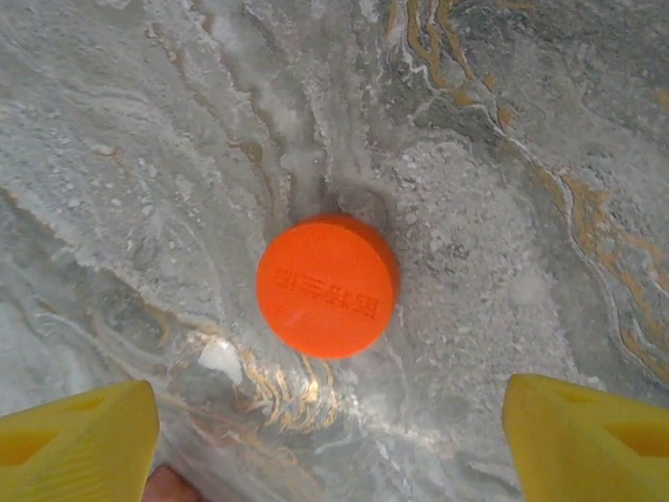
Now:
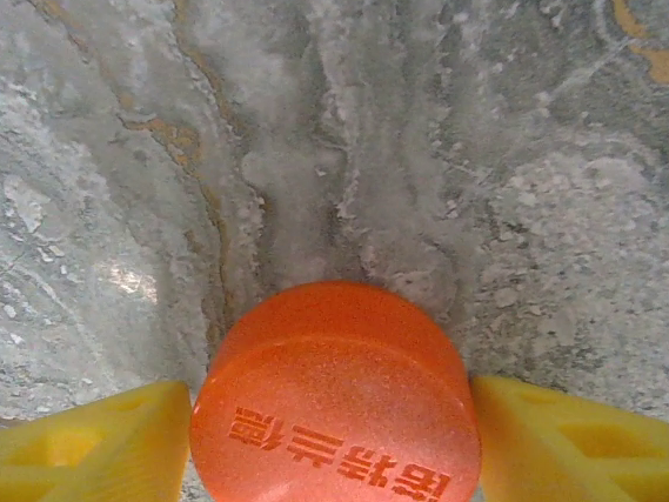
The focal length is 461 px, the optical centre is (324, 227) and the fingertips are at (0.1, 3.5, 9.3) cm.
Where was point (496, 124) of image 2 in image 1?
[391, 131]
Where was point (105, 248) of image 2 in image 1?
[218, 207]
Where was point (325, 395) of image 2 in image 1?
[318, 257]
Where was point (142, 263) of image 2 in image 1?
[235, 213]
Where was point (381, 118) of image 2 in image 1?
[340, 133]
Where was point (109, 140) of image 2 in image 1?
[223, 154]
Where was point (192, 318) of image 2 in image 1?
[258, 241]
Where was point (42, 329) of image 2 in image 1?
[186, 254]
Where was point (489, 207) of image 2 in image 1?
[394, 171]
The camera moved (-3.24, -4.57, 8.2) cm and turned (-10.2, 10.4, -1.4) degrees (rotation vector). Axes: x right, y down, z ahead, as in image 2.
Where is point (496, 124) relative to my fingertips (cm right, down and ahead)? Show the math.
Match in image 1: (391, 131)
Lens distortion: small
Corrected for the turn = (391, 131) rotated by (10.2, -10.4, 1.4) degrees = (311, 43)
Parallax in x = 311 − 496 = -185 px
Pixels from centre = 311 − 324 = -13 px
Depth = (focal length × move right − pixels from centre × move ahead) ÷ parallax = (461 × (-3.24) − (-13) × 8.2) ÷ (-185) = (-1493.64 − (-106.6)) ÷ (-185) = -1387.04 ÷ (-185) = 7.5 cm
Right of the camera = (x − centre x) × depth ÷ focal length = (496 − 324) × 7.5 ÷ 461 = 2.8 cm
Down from the camera = (y − centre y) × depth ÷ focal length = (124 − 227) × 7.5 ÷ 461 = -1.7 cm
From the fingertips = (right, down, depth) − fingertips = (2.8, -1.7, 7.5) − (0.1, 3.5, 9.3) = (2.7, -5.2, -1.8) cm
Would closing now pinch that exact spot? no
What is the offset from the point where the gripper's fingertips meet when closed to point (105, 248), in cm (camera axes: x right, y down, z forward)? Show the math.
Match in image 1: (218, 207)
Lens distortion: small
Corrected for the turn = (218, 207) rotated by (10.2, -10.4, 1.4) degrees = (122, 115)
Parallax in y = 115 − 248 = -133 px
Pixels from centre = 115 − 227 = -112 px
Depth = (focal length × move down − pixels from centre × move ahead) ÷ parallax = (461 × (-4.57) − (-112) × 8.2) ÷ (-133) = (-2106.77 − (-918.4)) ÷ (-133) = -1188.37 ÷ (-133) = 8.9 cm
Right of the camera = (x − centre x) × depth ÷ focal length = (105 − 324) × 8.9 ÷ 461 = -4.2 cm
Down from the camera = (y − centre y) × depth ÷ focal length = (248 − 227) × 8.9 ÷ 461 = 0.4 cm
From the fingertips = (right, down, depth) − fingertips = (-4.2, 0.4, 8.9) − (0.1, 3.5, 9.3) = (-4.3, -3.1, -0.4) cm
Would closing now pinch that exact spot? no
